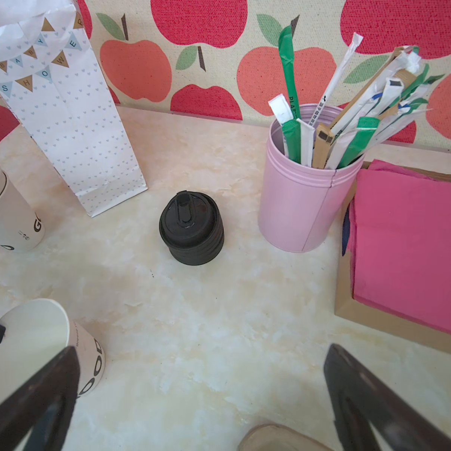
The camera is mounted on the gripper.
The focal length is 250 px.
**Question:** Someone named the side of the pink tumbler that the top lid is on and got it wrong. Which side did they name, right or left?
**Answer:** right

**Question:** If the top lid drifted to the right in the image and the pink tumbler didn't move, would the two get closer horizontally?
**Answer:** yes

